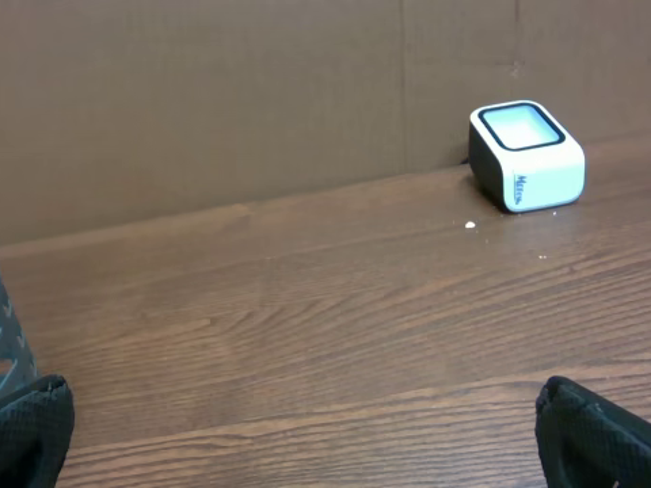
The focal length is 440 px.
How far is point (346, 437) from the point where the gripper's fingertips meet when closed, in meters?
0.20

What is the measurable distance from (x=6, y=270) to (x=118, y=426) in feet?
1.20

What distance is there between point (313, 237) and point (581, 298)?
10.41 inches

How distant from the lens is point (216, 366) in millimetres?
344

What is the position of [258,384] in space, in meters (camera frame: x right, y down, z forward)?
(-0.050, 0.104, 0.324)

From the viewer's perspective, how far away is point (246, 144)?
59.0cm

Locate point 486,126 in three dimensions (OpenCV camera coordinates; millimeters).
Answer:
(181, -133, 509)

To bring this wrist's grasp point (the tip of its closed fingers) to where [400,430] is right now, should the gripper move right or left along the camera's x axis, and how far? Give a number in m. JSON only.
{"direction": "right", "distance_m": 0.054}

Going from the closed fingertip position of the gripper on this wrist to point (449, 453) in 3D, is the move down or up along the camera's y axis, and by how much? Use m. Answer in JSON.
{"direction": "down", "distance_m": 0.089}

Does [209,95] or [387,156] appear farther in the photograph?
[387,156]

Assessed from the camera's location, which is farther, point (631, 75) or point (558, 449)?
point (631, 75)

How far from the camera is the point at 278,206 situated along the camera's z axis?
0.59 metres

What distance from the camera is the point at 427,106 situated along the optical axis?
59.6 centimetres

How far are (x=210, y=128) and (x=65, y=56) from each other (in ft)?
0.62

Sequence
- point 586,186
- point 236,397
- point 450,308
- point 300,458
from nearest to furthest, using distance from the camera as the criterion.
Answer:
point 300,458, point 236,397, point 450,308, point 586,186

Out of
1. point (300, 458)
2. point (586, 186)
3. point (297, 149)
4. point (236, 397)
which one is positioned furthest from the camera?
point (297, 149)

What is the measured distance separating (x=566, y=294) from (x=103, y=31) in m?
0.56

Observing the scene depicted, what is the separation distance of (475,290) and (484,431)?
14.2 centimetres

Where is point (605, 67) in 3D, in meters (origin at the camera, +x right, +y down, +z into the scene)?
(0.369, -0.234, 0.601)

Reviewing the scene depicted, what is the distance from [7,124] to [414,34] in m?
0.53

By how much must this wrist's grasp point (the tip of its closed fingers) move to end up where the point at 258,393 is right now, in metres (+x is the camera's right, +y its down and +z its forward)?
(-0.042, 0.075, 0.221)

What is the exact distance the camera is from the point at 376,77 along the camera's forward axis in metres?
0.57

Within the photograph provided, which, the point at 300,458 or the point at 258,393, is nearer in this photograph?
the point at 300,458

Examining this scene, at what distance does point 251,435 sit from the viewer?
0.939 ft

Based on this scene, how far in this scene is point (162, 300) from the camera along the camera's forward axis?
435 millimetres

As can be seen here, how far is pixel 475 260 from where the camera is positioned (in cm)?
42.7

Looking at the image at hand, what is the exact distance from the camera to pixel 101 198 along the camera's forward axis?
598 mm
